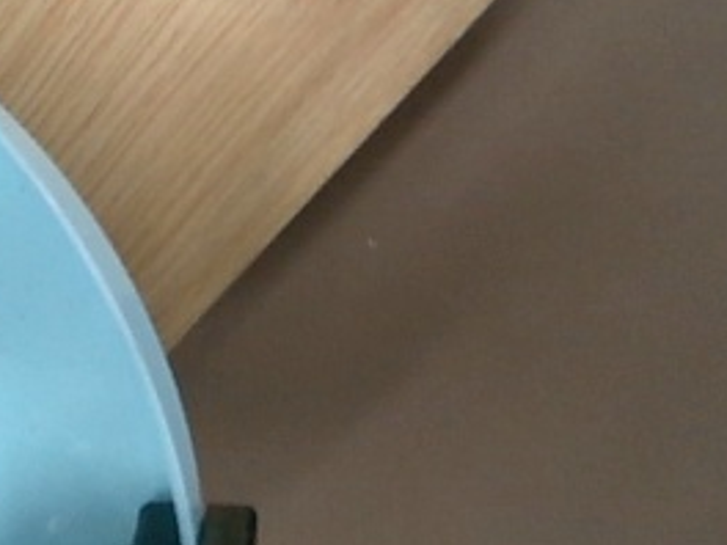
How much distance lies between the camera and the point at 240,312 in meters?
0.449

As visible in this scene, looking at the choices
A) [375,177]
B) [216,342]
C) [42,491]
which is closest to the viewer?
[42,491]

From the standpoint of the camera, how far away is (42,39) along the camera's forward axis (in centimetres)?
24.6

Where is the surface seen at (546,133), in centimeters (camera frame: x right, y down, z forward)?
(7.0, -5.5, 41.9)

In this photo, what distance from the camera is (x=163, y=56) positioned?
0.812 feet

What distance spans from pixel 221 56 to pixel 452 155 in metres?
0.188

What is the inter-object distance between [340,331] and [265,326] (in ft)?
0.102

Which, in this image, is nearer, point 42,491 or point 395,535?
point 42,491

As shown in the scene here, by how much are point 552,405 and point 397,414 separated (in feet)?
0.211

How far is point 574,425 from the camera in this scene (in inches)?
18.20

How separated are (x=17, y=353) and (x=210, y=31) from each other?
106mm

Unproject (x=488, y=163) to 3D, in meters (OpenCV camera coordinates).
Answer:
(0.049, -0.043, 0.424)

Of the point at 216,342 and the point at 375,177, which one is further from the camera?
the point at 216,342

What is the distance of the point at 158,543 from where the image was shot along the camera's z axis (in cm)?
14.5

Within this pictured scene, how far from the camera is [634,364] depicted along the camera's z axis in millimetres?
452

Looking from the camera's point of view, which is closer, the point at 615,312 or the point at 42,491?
the point at 42,491

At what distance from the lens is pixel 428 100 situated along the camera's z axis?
415mm

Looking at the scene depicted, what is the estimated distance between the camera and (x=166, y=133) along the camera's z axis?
9.98 inches

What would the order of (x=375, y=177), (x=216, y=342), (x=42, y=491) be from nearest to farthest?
(x=42, y=491)
(x=375, y=177)
(x=216, y=342)

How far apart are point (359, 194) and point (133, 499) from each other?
27.2cm

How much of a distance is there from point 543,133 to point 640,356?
10.3 centimetres

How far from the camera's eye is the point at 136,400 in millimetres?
163

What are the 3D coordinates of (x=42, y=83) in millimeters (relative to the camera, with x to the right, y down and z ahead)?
(-77, -45, 249)
